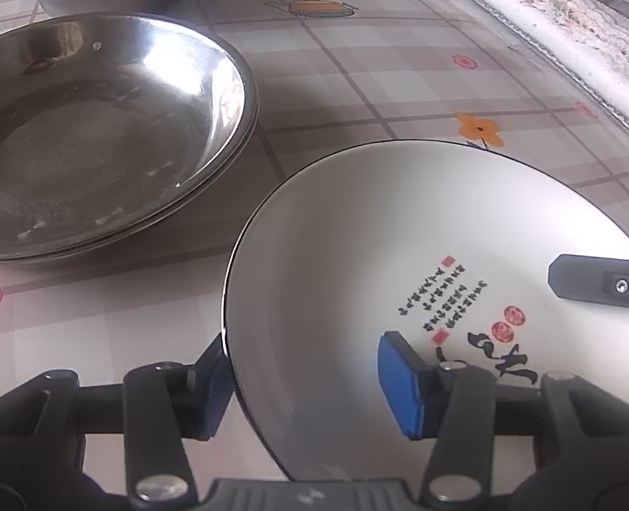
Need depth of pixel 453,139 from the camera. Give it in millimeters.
282 millimeters
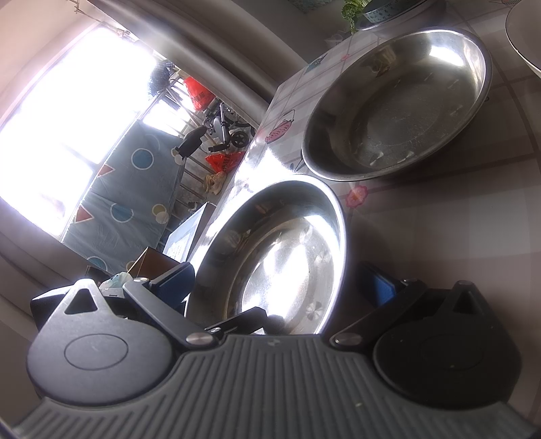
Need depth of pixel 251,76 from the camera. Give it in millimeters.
1529 millimeters
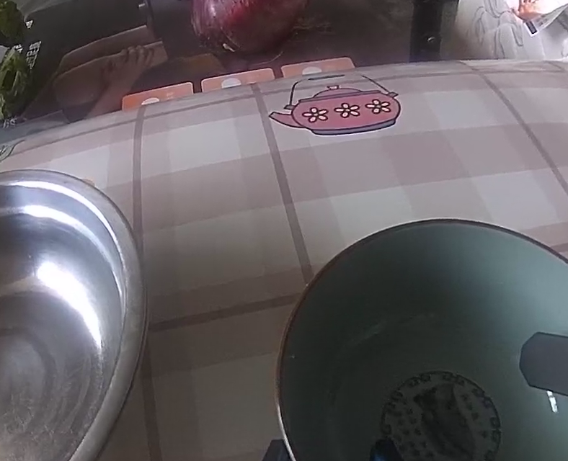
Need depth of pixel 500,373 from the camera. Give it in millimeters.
175 millimeters
